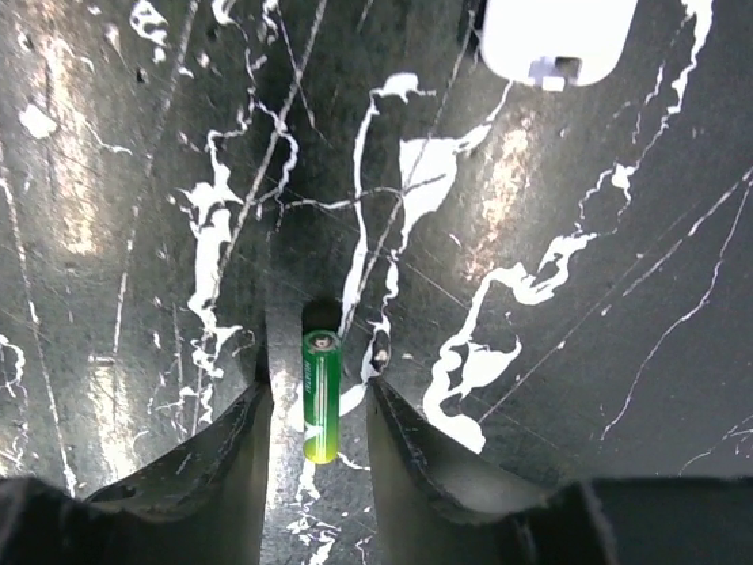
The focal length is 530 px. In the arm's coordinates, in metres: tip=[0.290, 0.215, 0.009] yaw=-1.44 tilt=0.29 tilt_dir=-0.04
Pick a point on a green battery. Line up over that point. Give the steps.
Green battery: pixel (320, 348)
Where the gripper would land: (317, 392)
Offset right in the picture: about 0.000 m
Offset up in the picture: about 0.017 m
Picture right, in the arm's axes = (cos(yaw), sin(yaw)) = (cos(-1.44), sin(-1.44)) = (0.130, -0.991)
Picture up, in the arm's axes = (-sin(yaw), cos(yaw)) = (0.991, 0.130)
Move = offset right * picture right + offset up * picture up = 0.000 * (0.130, -0.991) + 0.017 * (0.991, 0.130) = (0.017, 0.002) m
Target = tip + move = (0.290, 0.215) + (0.017, 0.002) = (0.307, 0.217) m
Length of the move = sqrt(0.017^2 + 0.002^2) = 0.017 m
Already lined up (within 0.02 m)? 0.017 < 0.02, so yes
